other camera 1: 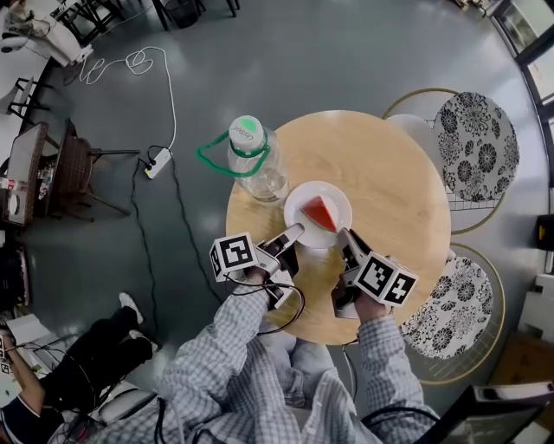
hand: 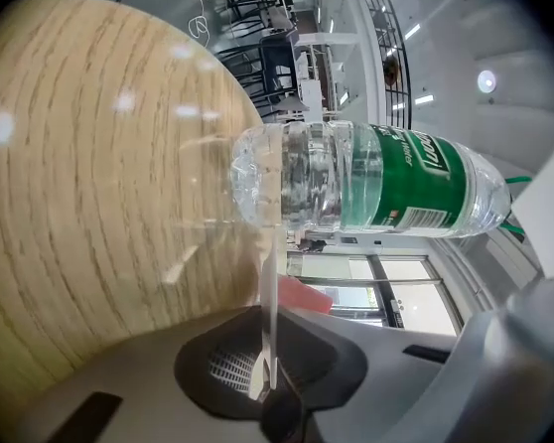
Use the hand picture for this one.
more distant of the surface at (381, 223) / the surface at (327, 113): the surface at (327, 113)
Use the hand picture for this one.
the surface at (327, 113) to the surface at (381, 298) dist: 15 feet
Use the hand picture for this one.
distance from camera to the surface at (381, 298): 8 feet
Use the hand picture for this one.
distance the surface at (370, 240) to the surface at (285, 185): 14 feet
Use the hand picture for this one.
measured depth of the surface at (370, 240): 12 feet
